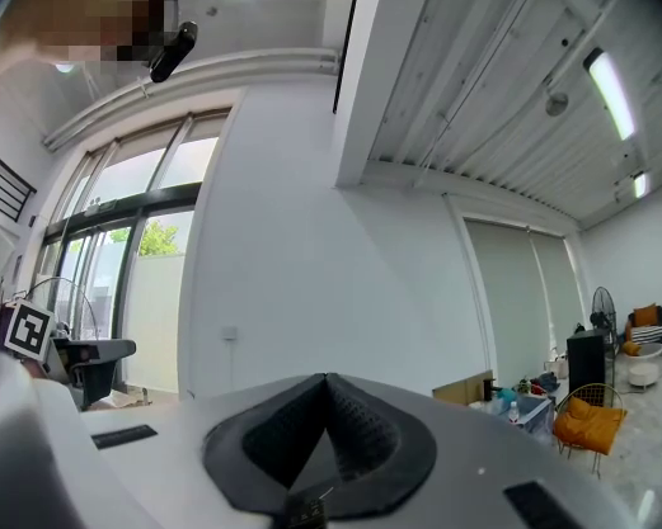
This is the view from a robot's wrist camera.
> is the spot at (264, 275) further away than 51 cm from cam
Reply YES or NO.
YES
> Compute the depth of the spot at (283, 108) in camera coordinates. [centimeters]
about 201 cm
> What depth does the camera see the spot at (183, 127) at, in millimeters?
about 2196 mm
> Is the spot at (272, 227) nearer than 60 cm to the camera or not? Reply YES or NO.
NO
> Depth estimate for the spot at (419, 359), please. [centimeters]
about 119 cm
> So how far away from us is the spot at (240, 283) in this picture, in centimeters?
about 122 cm
